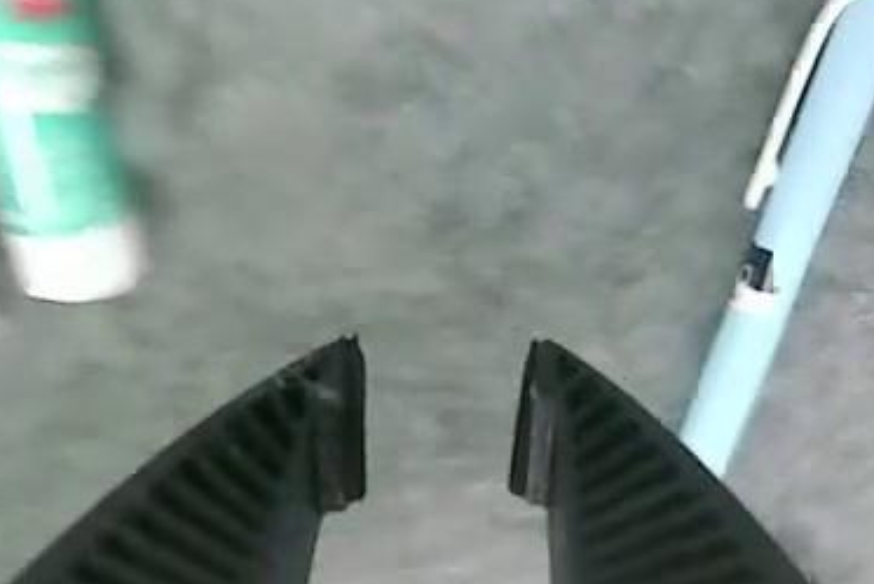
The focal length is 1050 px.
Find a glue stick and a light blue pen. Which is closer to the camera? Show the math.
Glue stick: at (3, 36), depth ≈ 16.8 cm
Light blue pen: at (800, 188), depth ≈ 19.4 cm
Depths: 16.8 < 19.4
Closer to the camera: glue stick
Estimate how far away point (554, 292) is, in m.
0.207
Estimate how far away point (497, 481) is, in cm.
22.5
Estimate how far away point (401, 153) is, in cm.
19.6
